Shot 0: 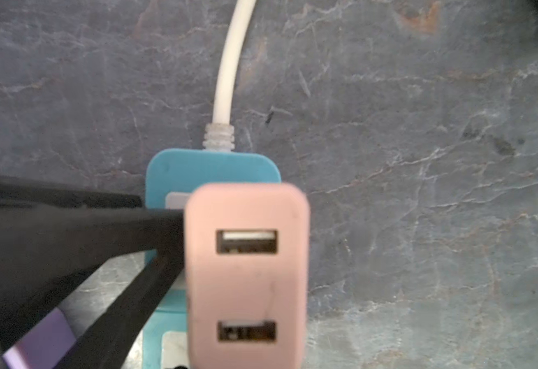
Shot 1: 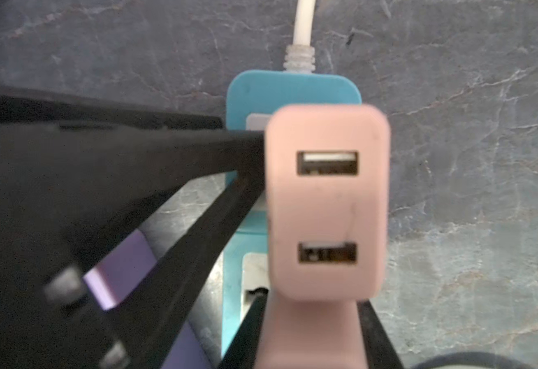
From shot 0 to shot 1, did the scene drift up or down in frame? Up
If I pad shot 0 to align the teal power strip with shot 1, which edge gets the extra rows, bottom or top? Bottom
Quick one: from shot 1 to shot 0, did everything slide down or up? Down
